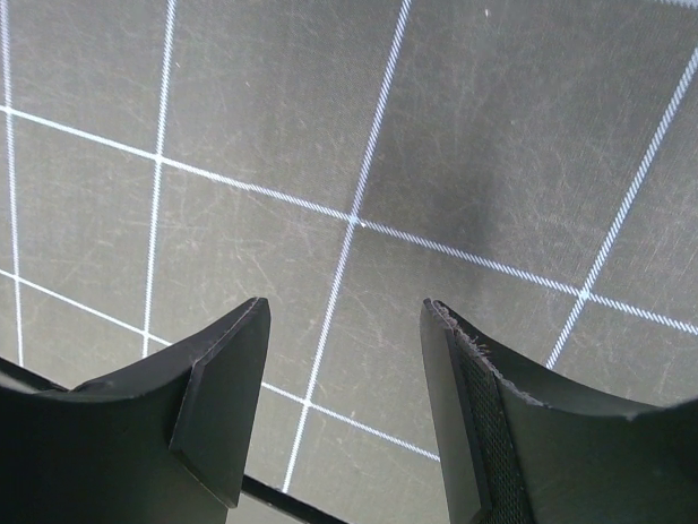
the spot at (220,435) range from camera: 3.8 inches.
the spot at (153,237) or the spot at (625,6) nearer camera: The spot at (625,6).
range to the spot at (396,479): 9.6 inches.
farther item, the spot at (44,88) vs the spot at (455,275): The spot at (44,88).
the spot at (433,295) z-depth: 8.1 inches.
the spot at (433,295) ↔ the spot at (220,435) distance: 5.1 inches.
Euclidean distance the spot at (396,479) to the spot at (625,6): 9.4 inches.
